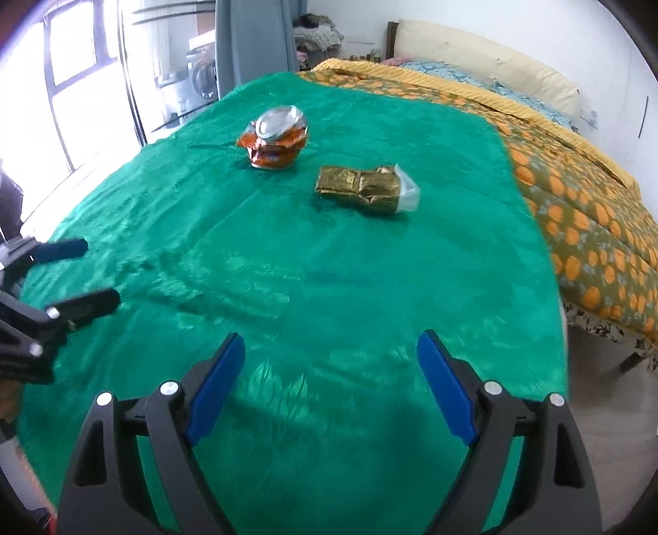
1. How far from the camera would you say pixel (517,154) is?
about 35.4 cm
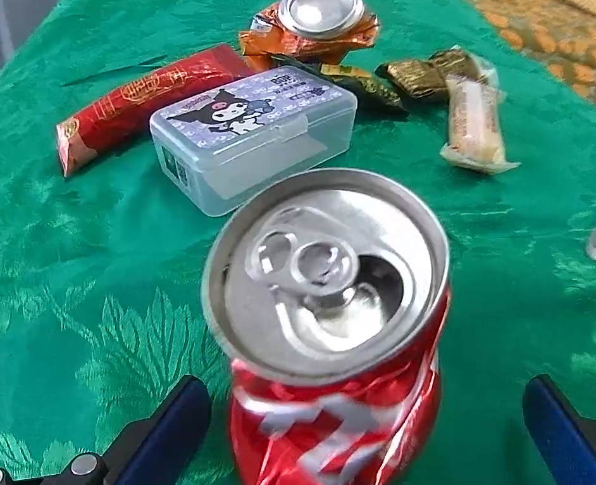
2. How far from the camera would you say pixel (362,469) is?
about 6.9 cm
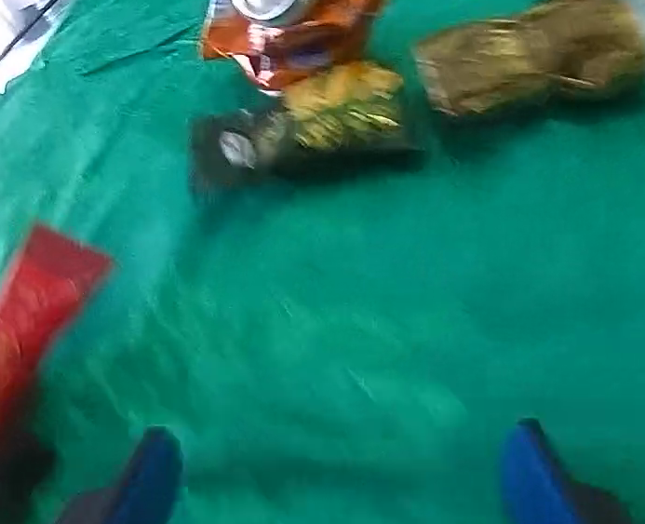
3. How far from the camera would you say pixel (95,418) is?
about 17.4 cm
